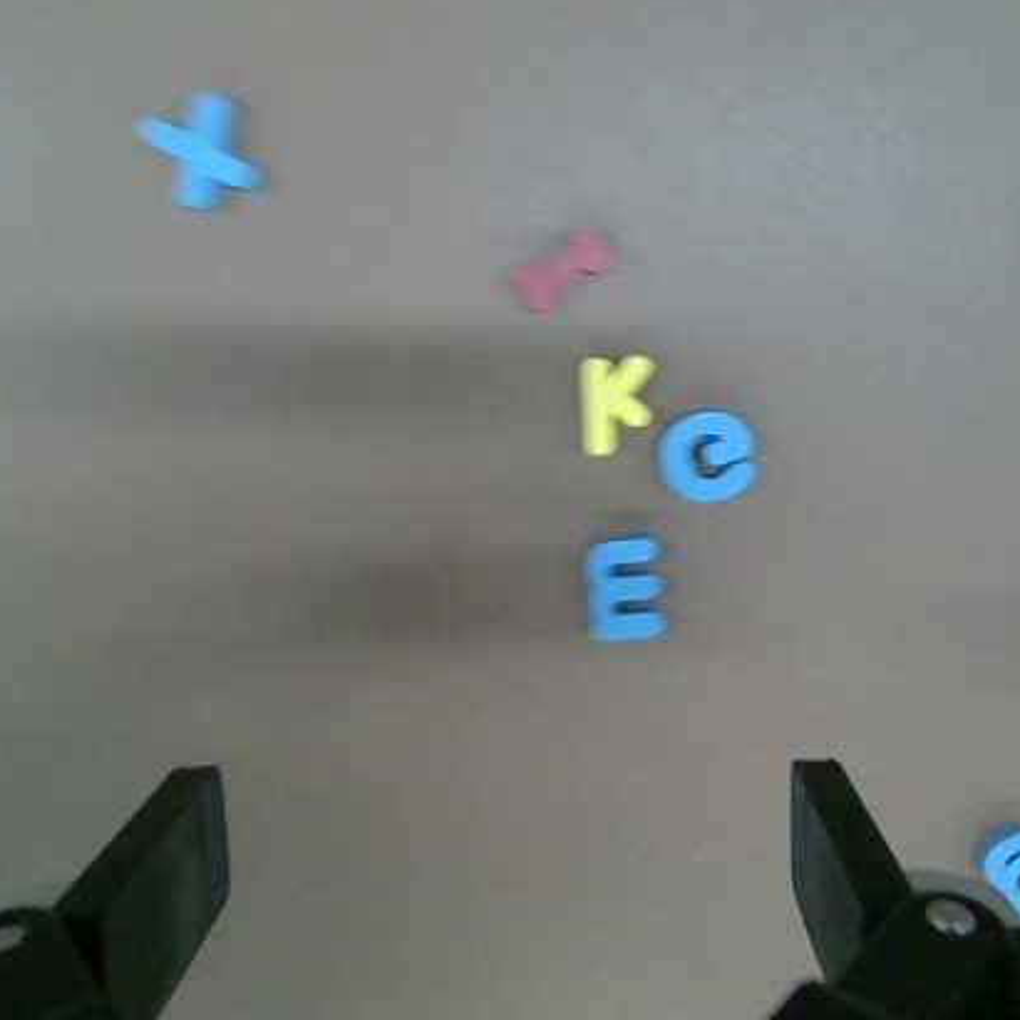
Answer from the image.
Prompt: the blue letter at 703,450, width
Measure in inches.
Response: 1.2

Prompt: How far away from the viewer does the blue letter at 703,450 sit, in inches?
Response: 13.2

